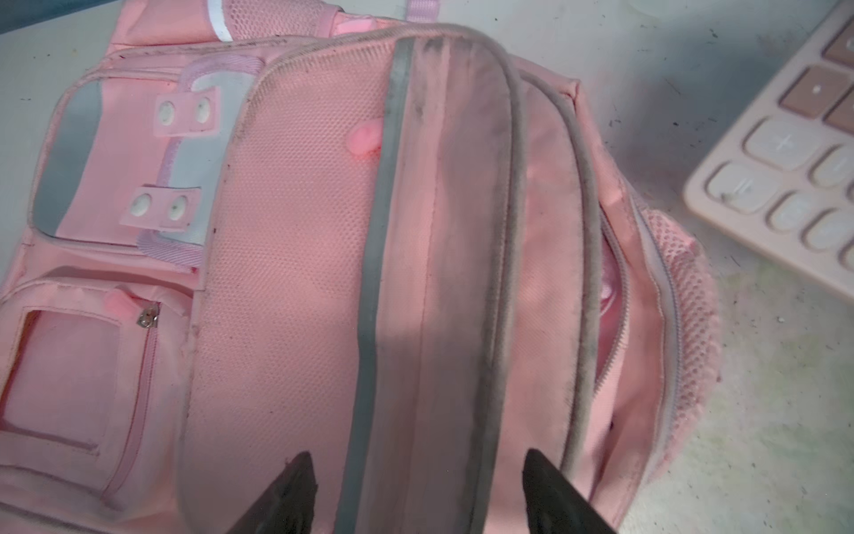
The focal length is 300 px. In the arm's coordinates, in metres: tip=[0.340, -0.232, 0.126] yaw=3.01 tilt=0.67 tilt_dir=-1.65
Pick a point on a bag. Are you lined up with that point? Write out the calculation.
Bag: pixel (348, 256)
Spot straight below the gripper: (419, 406)
Error right in the image ≈ -0.029 m
Error up in the image ≈ 0.071 m
Image right, in the arm's axes = (cos(yaw), sin(yaw)) = (cos(3.01), sin(3.01)) = (-0.991, 0.131)
Image up, in the arm's axes = (-sin(yaw), cos(yaw)) = (-0.131, -0.991)
Move = error right · image right + error up · image up = -0.029 · (-0.991, 0.131) + 0.071 · (-0.131, -0.991) = (0.019, -0.074) m
Goal = tip + move = (0.340, -0.232) + (0.019, -0.074) = (0.359, -0.306) m
Length of the move = √(0.019² + (-0.074)²) = 0.076 m
Lined up (within 0.02 m)? 0.076 ≥ 0.02, so no
